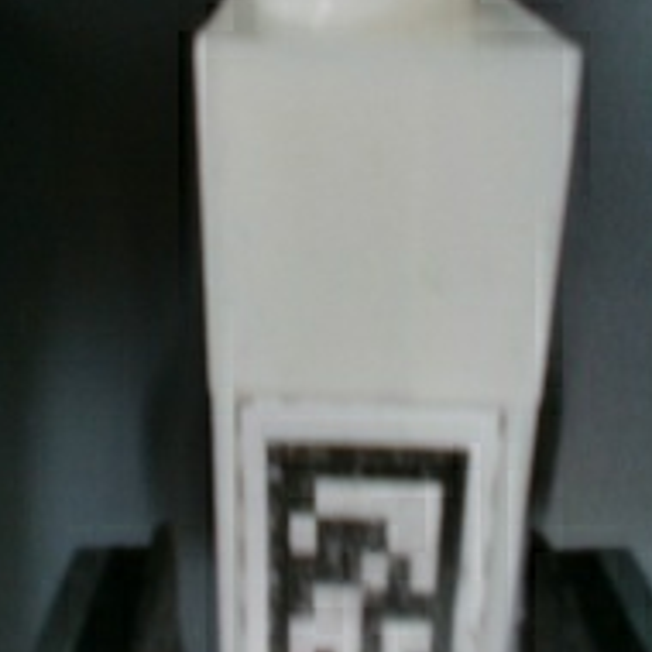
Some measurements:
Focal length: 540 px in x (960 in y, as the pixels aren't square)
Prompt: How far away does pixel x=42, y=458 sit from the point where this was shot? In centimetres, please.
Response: 11.1 cm

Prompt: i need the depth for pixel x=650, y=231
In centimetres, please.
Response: 10.0 cm

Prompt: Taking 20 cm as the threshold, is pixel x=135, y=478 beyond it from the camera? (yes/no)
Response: No

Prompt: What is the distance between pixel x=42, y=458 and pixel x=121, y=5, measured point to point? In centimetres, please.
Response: 5.5 cm

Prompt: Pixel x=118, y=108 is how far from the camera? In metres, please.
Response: 0.095 m

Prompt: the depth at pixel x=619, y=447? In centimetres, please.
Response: 11.0 cm

